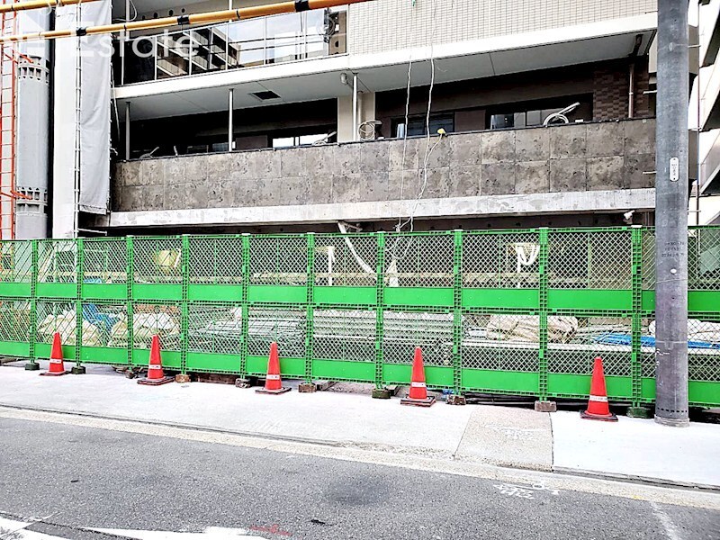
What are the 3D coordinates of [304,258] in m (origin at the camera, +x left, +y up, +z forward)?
(0.89, 0.18, 9.10)

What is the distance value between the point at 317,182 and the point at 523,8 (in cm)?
641

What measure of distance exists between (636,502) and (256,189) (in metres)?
12.0

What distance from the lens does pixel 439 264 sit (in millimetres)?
8516

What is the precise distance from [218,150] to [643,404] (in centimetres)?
1623

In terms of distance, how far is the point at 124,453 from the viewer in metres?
6.02

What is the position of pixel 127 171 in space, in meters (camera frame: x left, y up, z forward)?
(6.75, 2.86, 16.41)

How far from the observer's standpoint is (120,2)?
59.7ft

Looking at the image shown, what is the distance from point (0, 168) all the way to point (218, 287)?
11.0 m

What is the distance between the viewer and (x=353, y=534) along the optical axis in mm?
4090

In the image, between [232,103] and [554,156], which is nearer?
[554,156]

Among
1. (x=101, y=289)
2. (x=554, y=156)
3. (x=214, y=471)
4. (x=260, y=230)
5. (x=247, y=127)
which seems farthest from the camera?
(x=247, y=127)

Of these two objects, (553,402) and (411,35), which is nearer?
(553,402)

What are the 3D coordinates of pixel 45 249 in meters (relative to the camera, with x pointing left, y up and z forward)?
(6.16, 0.40, 11.08)

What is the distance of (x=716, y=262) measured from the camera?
7215mm

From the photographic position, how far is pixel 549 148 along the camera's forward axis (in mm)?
12477

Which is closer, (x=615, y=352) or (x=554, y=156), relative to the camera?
(x=615, y=352)

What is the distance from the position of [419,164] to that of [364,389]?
6.16 metres

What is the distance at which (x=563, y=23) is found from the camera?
13.1m

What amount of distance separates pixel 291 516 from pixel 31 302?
9.06 metres

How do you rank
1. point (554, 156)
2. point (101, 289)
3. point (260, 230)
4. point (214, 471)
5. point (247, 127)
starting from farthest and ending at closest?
point (247, 127) > point (260, 230) > point (554, 156) > point (101, 289) > point (214, 471)

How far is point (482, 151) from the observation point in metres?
13.0

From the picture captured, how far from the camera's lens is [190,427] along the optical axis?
23.5 feet
